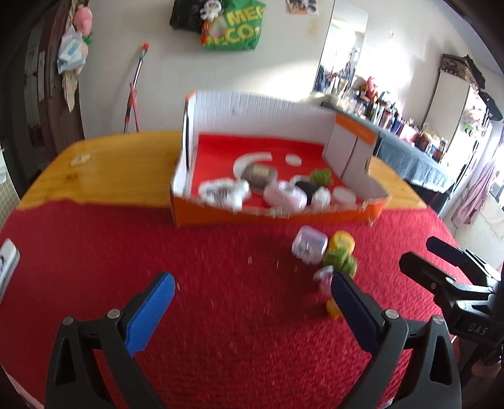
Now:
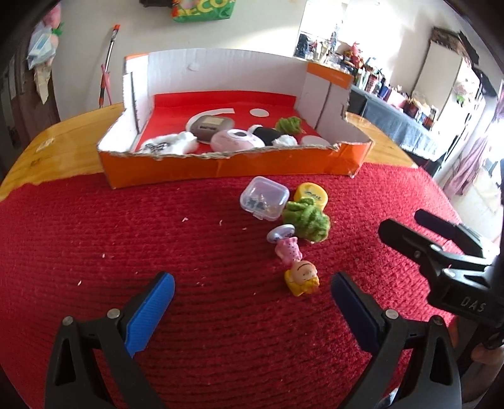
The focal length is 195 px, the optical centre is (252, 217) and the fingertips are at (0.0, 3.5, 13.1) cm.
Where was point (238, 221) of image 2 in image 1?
[291, 262]
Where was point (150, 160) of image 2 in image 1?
[226, 213]
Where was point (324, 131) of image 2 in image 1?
[348, 181]
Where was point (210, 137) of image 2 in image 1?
[262, 189]
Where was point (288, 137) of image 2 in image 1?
[323, 191]
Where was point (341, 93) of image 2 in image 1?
[366, 148]
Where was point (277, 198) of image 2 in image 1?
[319, 246]
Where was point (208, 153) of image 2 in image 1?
[271, 211]
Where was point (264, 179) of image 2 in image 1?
[308, 228]
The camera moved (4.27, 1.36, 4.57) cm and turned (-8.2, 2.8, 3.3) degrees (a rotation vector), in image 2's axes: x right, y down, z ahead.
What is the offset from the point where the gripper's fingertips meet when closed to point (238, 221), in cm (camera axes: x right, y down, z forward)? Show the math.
Same point in image 1: (291, 262)
Lens distortion: small
Without the rotation = (291, 262) rotated by (8.2, -2.8, -3.3) degrees = (282, 231)
Disparity in x = 282 - 238 = 44 px
Pixels from centre = 282 - 252 = 30 px
Depth = (focal length * move right - pixels from centre * move ahead) / disparity = (195 * 4.27 - 30 * 4.57) / 44 = (832.65 - 137.1) / 44 = 695.55 / 44 = 15.8 cm
Right of the camera = (x - centre x) * depth / focal length = (238 - 252) * 15.8 / 195 = -1.1 cm
Down from the camera = (y - centre y) * depth / focal length = (221 - 217) * 15.8 / 195 = 0.3 cm
From the fingertips = (right, down, depth) - fingertips = (-1.1, 0.3, 15.8) - (0.0, 3.5, 13.1) = (-1.1, -3.2, 2.7) cm
Between the fingers? no
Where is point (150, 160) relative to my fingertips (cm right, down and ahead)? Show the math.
Same point in image 1: (226, 213)
Lens distortion: too large to triangulate
Depth: about 13.4 cm
Right of the camera: about -8.1 cm
Down from the camera: about -4.5 cm
From the fingertips = (right, down, depth) - fingertips = (-8.1, -4.5, 13.4) - (0.0, 3.5, 13.1) = (-8.1, -8.0, 0.3) cm
Between the fingers? no
